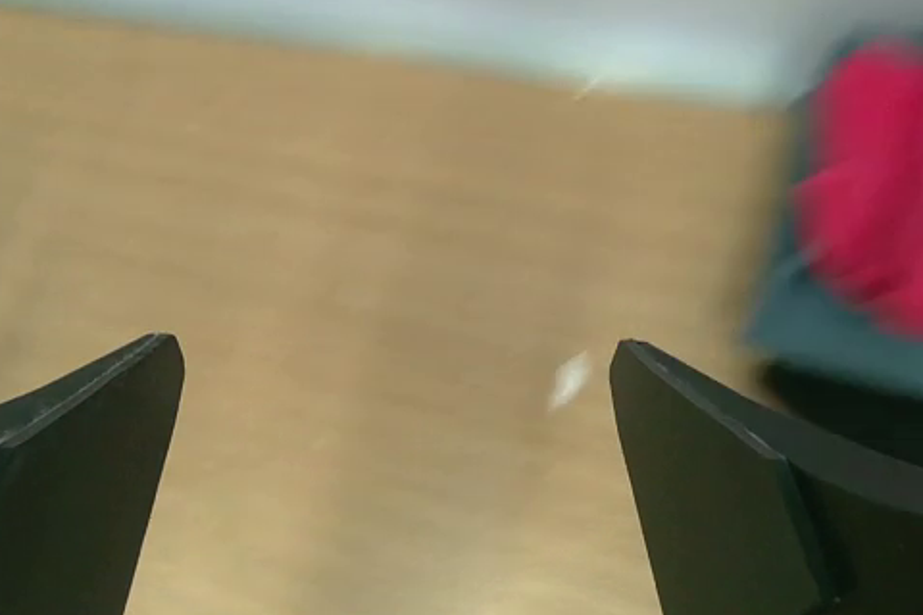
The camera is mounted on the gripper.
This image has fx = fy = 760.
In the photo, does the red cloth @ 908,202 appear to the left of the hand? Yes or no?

no

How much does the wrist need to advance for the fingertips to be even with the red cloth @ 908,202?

approximately 152 mm

